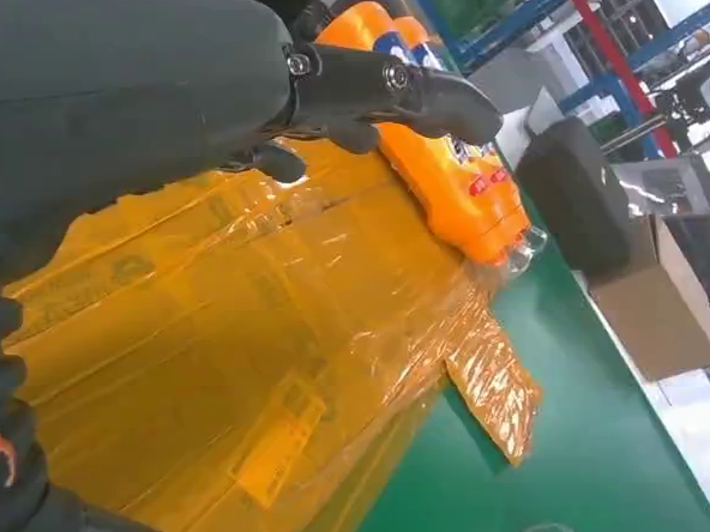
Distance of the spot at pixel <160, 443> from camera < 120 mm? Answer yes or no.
No

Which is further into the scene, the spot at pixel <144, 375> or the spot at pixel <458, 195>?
The spot at pixel <458, 195>, by depth.

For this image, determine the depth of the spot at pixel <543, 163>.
803 mm, roughly.

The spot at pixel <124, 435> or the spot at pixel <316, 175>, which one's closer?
Pretty sure it's the spot at pixel <124, 435>.

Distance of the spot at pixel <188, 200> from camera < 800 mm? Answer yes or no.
Yes

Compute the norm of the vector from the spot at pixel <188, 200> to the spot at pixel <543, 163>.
Close to 641 mm.

